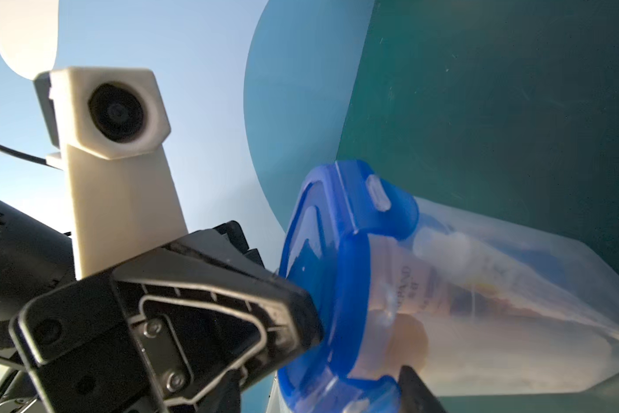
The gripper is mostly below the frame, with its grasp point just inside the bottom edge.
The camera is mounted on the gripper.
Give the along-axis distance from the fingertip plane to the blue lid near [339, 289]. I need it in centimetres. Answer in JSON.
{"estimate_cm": 0.6}

